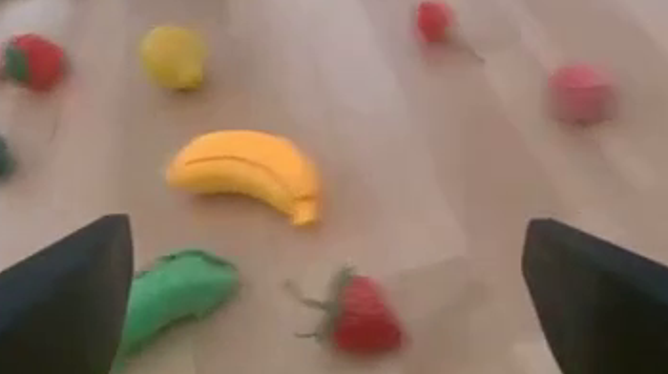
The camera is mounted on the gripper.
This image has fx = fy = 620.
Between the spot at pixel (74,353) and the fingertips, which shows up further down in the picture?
the spot at pixel (74,353)

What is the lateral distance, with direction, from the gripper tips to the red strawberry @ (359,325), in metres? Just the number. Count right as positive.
0.025

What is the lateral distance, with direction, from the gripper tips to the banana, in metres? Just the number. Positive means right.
-0.029

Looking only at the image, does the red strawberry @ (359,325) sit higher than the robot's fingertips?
no

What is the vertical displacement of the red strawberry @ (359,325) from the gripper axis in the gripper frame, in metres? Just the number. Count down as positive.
0.103

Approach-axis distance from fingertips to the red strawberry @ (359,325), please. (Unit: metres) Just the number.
0.121

